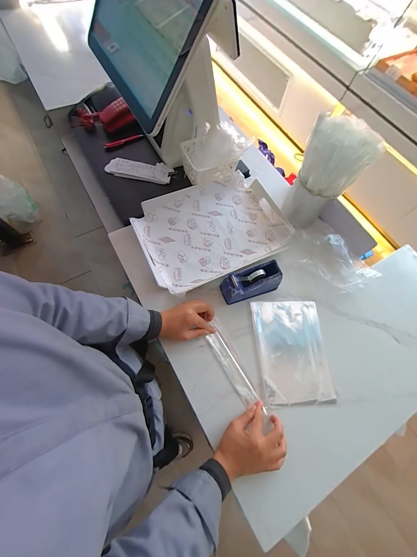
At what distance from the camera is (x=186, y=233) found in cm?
61.7

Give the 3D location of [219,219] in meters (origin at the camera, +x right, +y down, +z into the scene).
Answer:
(0.030, -0.168, 0.646)

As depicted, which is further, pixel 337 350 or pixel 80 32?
pixel 80 32

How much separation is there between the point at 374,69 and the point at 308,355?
190.3 cm

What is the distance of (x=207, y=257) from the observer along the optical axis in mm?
594

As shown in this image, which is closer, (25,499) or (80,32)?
(25,499)

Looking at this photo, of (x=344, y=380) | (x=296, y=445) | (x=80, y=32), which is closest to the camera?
(x=296, y=445)

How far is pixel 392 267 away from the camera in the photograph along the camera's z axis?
64.2 centimetres

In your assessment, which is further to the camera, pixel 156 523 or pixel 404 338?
pixel 404 338

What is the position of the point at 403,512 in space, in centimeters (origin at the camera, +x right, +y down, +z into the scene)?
(97.5, 117.8, 118.6)

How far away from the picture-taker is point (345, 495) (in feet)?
4.20

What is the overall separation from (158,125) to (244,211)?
31.9 centimetres

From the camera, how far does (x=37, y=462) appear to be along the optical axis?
183 mm

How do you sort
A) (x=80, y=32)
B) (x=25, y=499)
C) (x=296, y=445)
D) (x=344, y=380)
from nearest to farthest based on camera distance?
1. (x=25, y=499)
2. (x=296, y=445)
3. (x=344, y=380)
4. (x=80, y=32)

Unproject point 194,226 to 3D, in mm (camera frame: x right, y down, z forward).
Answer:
(-42, -143, 625)

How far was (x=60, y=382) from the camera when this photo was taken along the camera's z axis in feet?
0.78

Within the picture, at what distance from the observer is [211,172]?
609 millimetres

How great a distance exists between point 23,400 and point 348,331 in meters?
0.63

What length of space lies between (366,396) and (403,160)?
1686mm

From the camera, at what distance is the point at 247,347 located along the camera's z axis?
20.54 inches

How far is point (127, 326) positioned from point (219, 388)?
0.765 feet

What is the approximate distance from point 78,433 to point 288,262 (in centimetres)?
54.0

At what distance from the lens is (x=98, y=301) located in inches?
16.23
